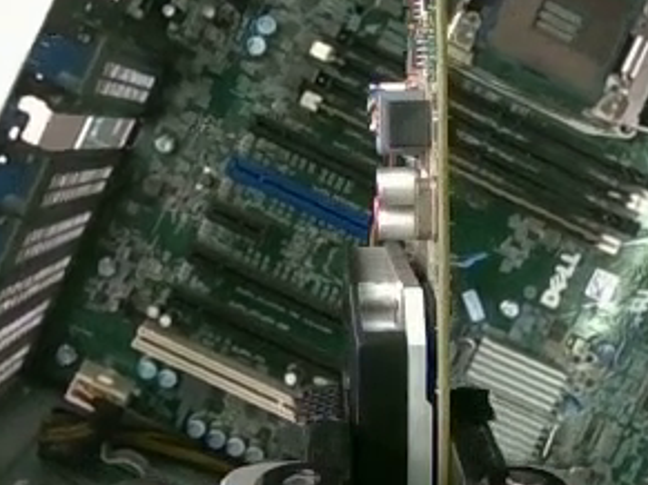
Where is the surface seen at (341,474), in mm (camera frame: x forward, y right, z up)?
(116, 2, -29)

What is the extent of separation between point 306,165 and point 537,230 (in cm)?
10.4

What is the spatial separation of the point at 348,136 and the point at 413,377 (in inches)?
9.80

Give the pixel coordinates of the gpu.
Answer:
(399, 119)

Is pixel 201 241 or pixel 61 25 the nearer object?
pixel 61 25

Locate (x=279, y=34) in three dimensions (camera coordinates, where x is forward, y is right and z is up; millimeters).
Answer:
(370, -19, 89)

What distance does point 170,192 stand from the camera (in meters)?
0.38

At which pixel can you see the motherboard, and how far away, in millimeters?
[640,185], 373 millimeters

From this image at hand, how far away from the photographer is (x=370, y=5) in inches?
14.50

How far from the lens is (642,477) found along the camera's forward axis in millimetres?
395

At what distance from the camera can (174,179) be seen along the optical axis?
14.91 inches

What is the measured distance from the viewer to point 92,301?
385mm

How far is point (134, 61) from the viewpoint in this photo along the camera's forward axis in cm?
31.3

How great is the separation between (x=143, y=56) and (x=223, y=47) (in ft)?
0.18

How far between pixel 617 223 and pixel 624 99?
5.4cm

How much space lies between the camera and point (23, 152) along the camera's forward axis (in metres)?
0.27

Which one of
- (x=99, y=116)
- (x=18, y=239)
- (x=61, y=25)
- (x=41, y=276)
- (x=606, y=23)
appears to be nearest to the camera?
(x=61, y=25)

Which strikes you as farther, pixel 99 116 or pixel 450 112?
pixel 450 112

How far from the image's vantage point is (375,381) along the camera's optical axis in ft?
0.45
